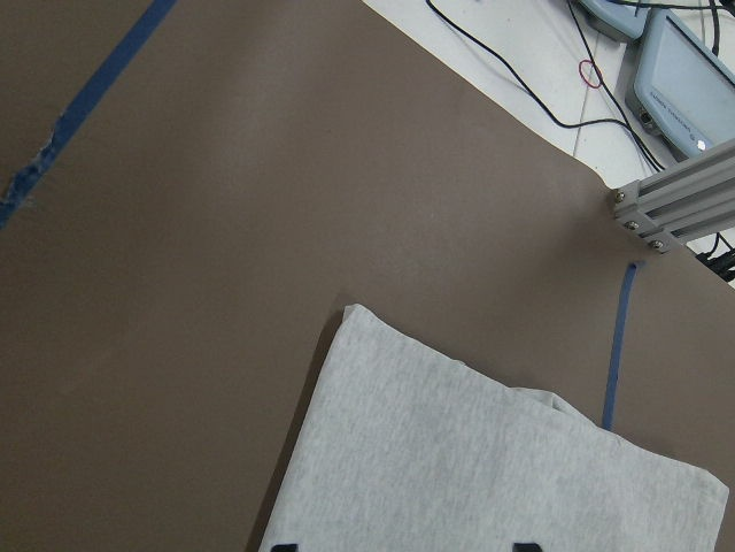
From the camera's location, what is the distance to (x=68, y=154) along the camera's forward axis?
0.879 feet

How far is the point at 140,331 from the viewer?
262mm

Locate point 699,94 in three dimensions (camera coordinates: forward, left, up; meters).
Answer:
(0.751, -0.469, 0.260)

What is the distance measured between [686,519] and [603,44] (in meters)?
0.602

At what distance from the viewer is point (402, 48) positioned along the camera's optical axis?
397 millimetres

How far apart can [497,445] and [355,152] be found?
0.691 feet

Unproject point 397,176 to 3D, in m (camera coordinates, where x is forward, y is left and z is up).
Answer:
(0.364, -0.020, 0.070)

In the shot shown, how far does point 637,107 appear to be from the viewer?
27.82 inches

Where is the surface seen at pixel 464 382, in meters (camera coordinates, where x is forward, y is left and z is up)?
(0.338, -0.061, -0.065)

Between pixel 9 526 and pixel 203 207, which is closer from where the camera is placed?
pixel 9 526

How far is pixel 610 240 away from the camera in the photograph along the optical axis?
0.451 m

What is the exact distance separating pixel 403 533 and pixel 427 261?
16.5 cm

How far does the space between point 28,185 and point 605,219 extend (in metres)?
0.417

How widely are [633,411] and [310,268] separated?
280mm

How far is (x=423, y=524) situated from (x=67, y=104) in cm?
29.6

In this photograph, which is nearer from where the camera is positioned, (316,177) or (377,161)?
(316,177)

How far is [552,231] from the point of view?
0.422 m

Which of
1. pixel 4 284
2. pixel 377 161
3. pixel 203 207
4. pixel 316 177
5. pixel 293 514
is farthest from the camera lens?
pixel 377 161

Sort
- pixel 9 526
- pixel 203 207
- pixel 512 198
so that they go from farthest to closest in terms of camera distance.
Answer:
pixel 512 198, pixel 203 207, pixel 9 526

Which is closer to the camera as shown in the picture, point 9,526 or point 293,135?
point 9,526

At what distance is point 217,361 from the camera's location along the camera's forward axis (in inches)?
10.86

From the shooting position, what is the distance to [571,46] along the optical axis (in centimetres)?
68.8

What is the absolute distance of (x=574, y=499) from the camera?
0.360 metres
